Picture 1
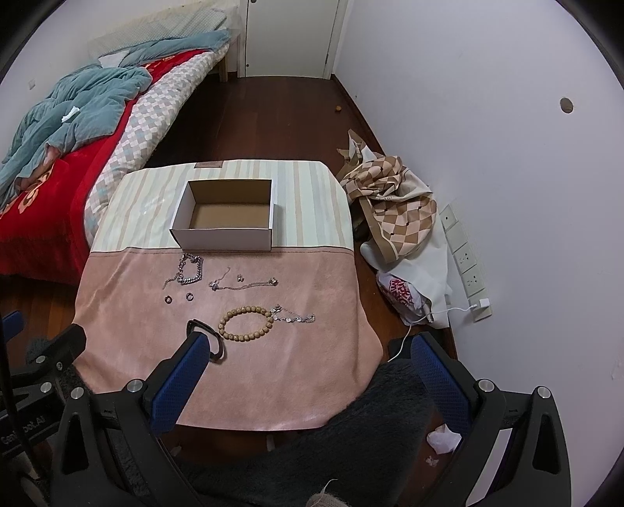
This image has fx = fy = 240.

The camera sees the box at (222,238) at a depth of 39.0 cm.
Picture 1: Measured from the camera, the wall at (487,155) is 55.6 cm away.
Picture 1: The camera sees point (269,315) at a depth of 38.0 cm.
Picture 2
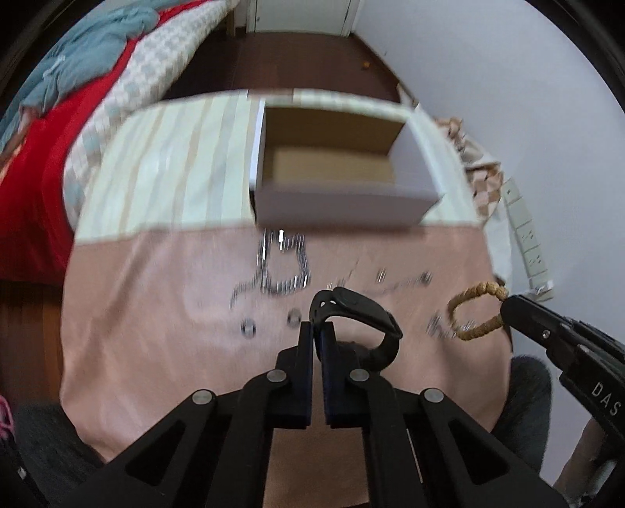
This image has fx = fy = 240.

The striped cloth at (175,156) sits 24.5 cm from the camera.
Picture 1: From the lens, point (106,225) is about 40.6 cm away.
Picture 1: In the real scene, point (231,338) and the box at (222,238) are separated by 16.8 cm, point to point.
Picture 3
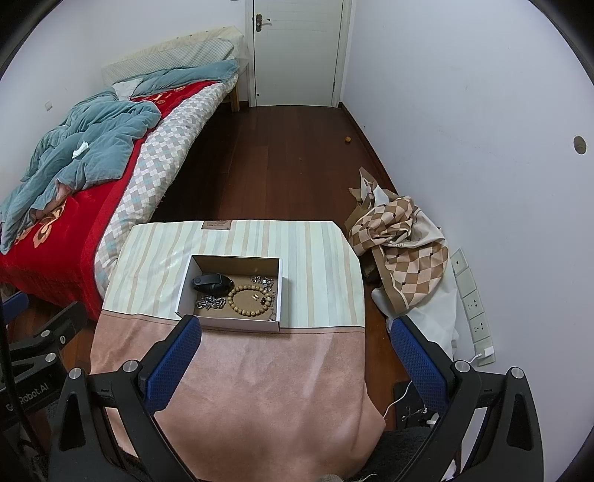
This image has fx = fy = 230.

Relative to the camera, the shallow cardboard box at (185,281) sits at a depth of 37.7 cm.
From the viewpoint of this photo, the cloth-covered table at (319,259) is 48.6 cm away.
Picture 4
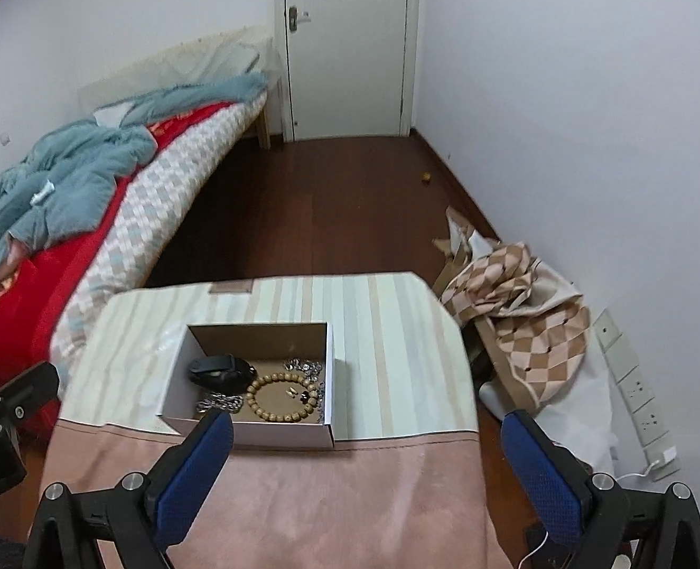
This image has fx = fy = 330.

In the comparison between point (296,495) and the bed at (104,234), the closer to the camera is point (296,495).
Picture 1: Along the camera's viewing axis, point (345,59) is 151.9 cm out.
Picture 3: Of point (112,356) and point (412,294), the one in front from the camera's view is point (112,356).
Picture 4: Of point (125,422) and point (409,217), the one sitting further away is point (409,217).
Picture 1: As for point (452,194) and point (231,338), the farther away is point (452,194).
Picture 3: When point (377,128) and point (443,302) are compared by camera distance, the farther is point (377,128).
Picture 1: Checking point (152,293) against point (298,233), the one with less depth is point (152,293).
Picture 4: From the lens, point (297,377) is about 36.7 cm away.
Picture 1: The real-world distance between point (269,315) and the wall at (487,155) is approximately 78.4 cm.
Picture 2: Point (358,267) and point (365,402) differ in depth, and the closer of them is point (365,402).
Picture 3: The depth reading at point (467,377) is 5.4 cm.
